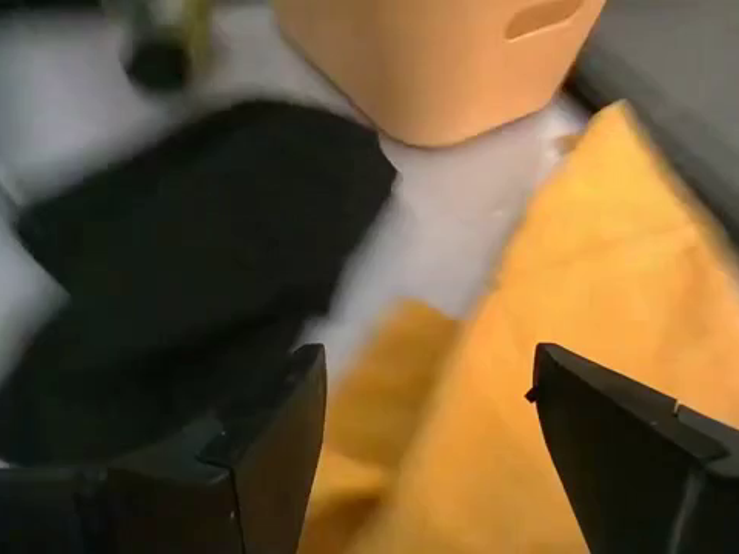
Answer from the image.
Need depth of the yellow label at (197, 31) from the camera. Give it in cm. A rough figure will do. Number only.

39

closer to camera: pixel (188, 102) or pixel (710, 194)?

pixel (710, 194)

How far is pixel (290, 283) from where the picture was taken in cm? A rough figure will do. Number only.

24

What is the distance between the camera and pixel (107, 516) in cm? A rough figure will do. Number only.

4

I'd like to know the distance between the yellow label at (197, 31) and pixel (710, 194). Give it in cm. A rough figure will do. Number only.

38

